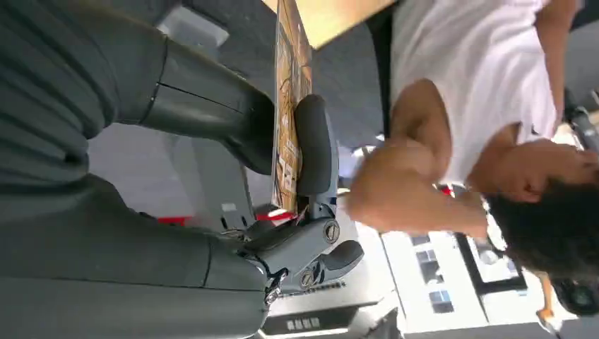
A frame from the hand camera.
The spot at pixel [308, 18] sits 1.6ft from the camera.
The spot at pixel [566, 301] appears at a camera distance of 4.7ft.
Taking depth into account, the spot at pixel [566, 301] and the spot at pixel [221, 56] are 7.0ft apart.
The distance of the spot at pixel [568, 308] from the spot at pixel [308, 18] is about 5.9ft.
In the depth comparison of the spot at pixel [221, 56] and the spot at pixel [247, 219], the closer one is the spot at pixel [247, 219].
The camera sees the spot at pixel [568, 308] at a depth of 4.7ft.
